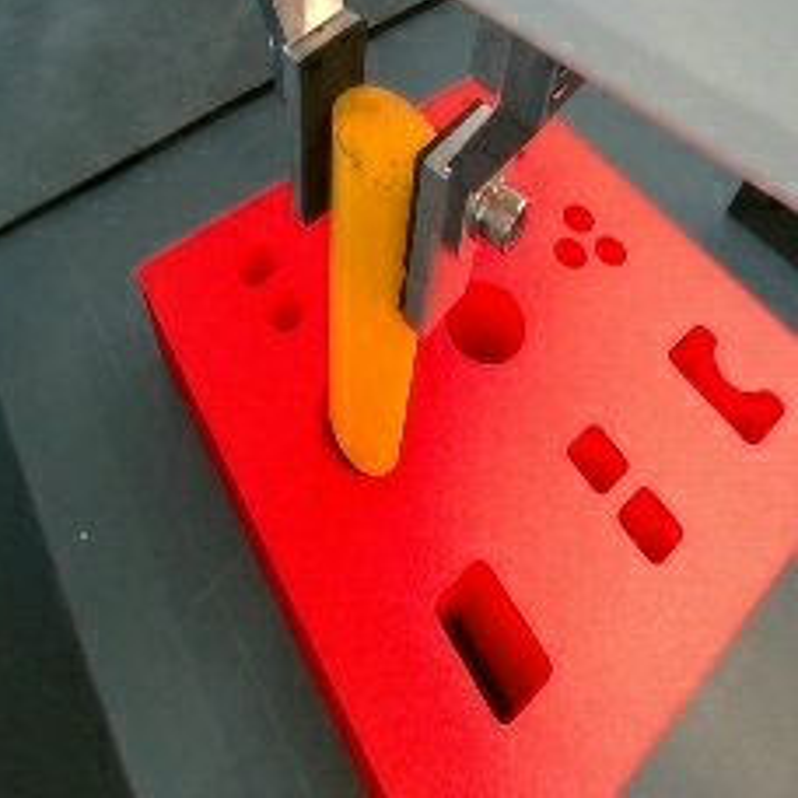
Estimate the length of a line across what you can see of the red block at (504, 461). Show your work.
True span ≈ 23.5 cm
Opposite edges: (267, 573), (783, 330)
Apparent span = √((783 − 267)² + (573 − 330)²) = 570 px
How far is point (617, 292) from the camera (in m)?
0.248
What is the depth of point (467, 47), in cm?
42.1
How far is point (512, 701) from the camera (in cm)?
21.1
